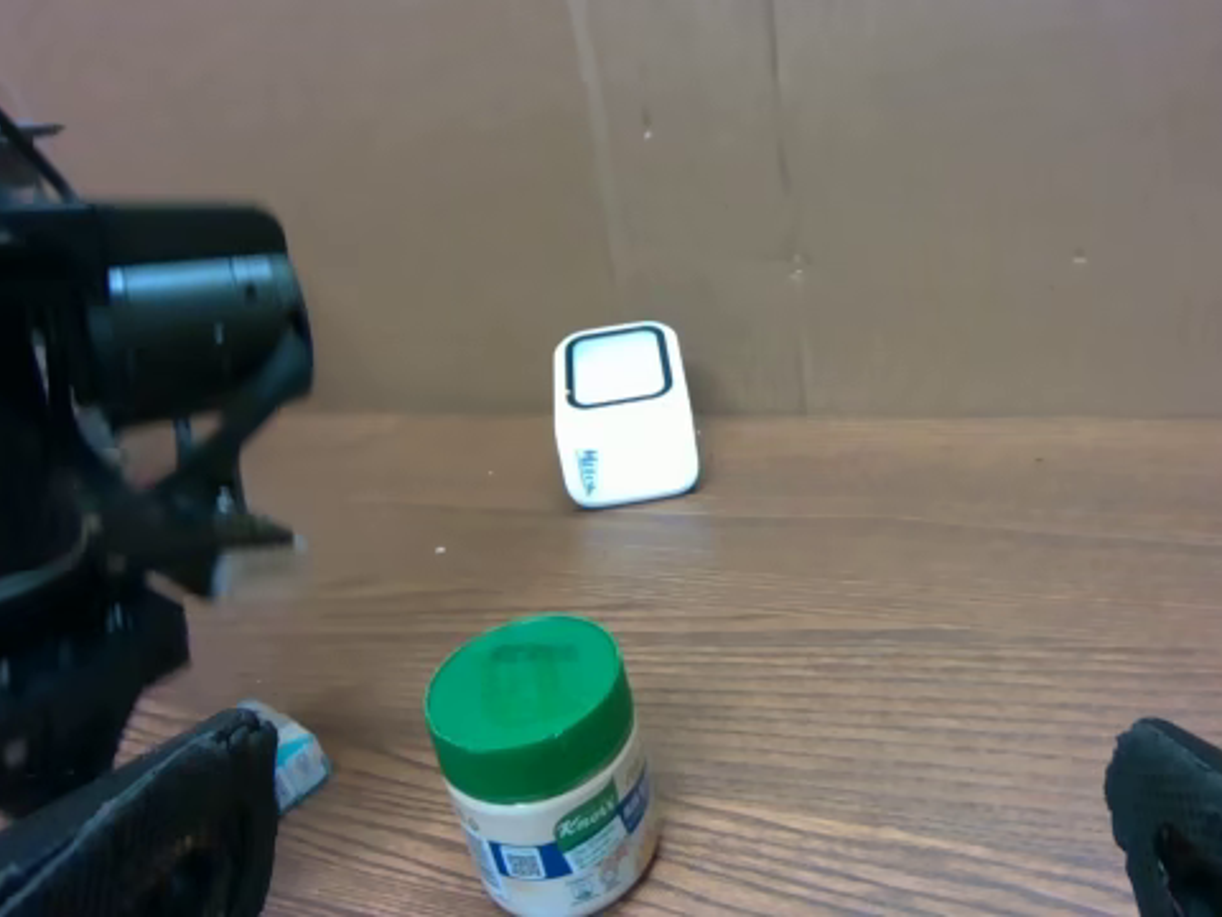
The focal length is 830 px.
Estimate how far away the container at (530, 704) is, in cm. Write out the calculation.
Actual size: about 6.0 cm
Opposite edges: (451, 794), (640, 743)
Size in the image = sqrt((640 - 451)^2 + (794 - 743)^2) = 196 px
Depth = focal length * actual size / size in the image = 830 * 6.0 / 196 = 25.4 cm
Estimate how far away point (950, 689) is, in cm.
36.1
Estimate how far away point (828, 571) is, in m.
0.454
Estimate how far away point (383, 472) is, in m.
0.655
